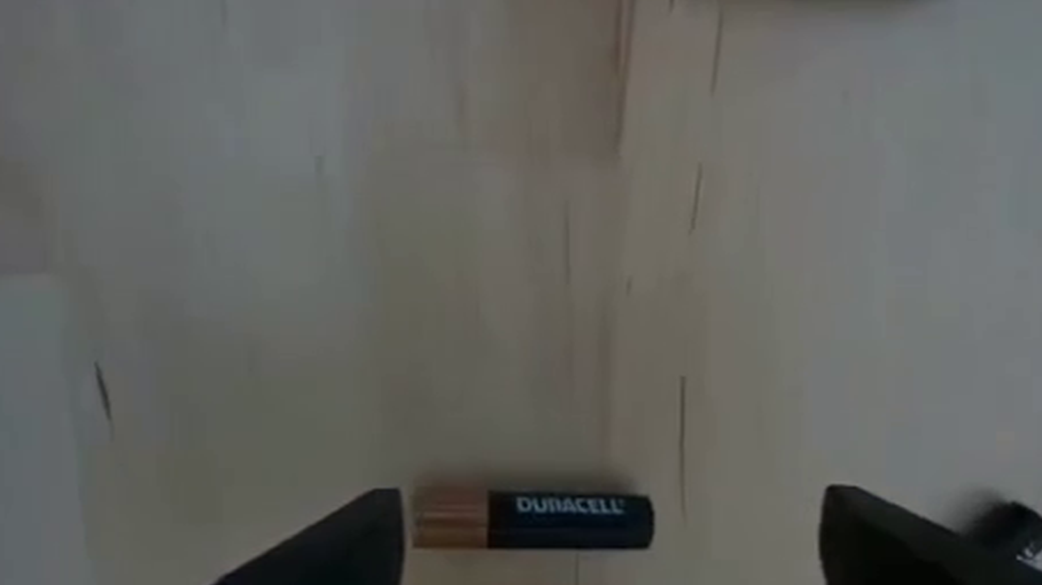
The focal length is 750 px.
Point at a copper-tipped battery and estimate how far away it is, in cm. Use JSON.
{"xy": [469, 519], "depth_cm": 13.2}
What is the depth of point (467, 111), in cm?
12.3
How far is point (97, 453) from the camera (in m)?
0.13
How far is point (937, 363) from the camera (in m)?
0.14
